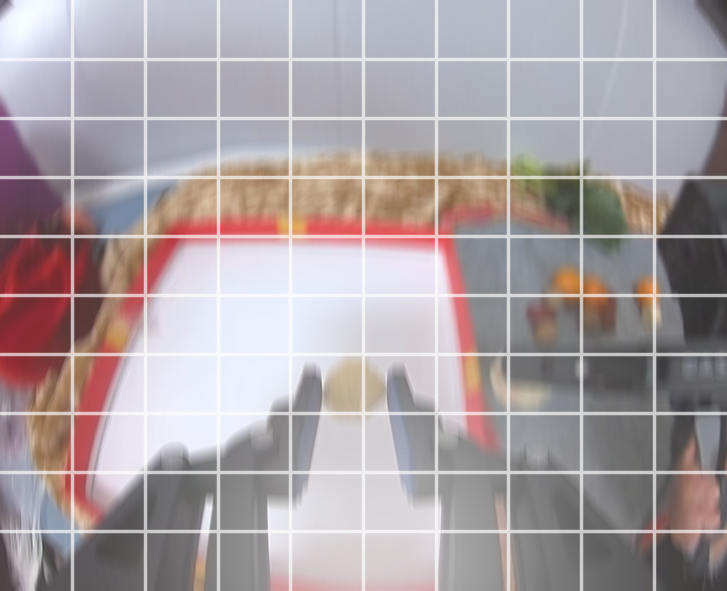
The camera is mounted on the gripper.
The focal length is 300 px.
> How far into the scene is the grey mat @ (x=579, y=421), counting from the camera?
0.177 m
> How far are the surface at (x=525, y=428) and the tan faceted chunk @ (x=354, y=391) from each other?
0.141 m
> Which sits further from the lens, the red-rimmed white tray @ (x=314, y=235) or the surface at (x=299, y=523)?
the red-rimmed white tray @ (x=314, y=235)
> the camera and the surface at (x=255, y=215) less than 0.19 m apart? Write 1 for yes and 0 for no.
0
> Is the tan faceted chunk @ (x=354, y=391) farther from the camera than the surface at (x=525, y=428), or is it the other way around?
the surface at (x=525, y=428)
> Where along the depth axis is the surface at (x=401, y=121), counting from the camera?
0.347 m
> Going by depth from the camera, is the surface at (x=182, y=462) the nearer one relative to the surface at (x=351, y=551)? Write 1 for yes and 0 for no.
1
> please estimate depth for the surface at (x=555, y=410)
0.184 m
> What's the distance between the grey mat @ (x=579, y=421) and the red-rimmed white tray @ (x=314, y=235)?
0.274 m
